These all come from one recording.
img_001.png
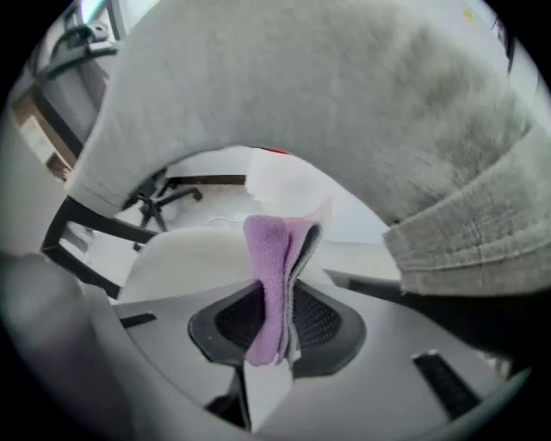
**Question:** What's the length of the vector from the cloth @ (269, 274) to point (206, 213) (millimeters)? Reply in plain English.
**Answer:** The estimated distance from point (206, 213) to the cloth @ (269, 274) is 862 mm.

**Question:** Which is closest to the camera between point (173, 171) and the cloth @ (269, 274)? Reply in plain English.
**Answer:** The nearer to the camera, of point (173, 171) and the cloth @ (269, 274), is the cloth @ (269, 274).

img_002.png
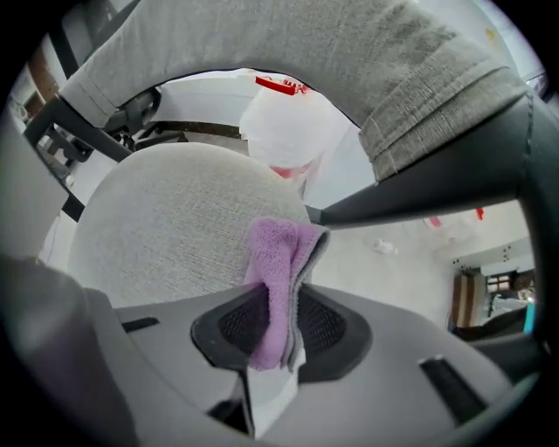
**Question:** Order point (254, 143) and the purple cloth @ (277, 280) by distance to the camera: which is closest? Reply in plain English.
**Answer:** Of point (254, 143) and the purple cloth @ (277, 280), nearest the camera position is the purple cloth @ (277, 280).

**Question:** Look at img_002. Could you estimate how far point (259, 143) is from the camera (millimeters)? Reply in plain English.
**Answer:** The image puts point (259, 143) at a depth of 354 mm.

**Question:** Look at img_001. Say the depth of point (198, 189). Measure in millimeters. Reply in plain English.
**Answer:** The distance between the lens and point (198, 189) is 904 mm.

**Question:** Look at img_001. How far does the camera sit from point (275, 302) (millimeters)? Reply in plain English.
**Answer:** The distance from the camera to point (275, 302) is 90 mm.

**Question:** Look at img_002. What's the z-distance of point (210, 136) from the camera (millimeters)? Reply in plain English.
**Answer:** The image puts point (210, 136) at a depth of 733 mm.

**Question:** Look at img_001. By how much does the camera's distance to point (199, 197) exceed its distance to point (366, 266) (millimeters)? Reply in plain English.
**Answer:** The depth gap between point (366, 266) and the farther point (199, 197) is 266 mm.

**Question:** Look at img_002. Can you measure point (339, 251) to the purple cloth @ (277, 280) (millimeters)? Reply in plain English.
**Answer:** A string stretched from point (339, 251) to the purple cloth @ (277, 280) would measure 658 mm.

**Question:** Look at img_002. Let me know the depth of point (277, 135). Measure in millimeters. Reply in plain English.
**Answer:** Point (277, 135) sits 329 mm from the camera.

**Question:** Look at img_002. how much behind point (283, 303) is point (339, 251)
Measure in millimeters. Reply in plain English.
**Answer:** From the viewpoint, point (339, 251) is farther than point (283, 303) by approximately 575 mm.

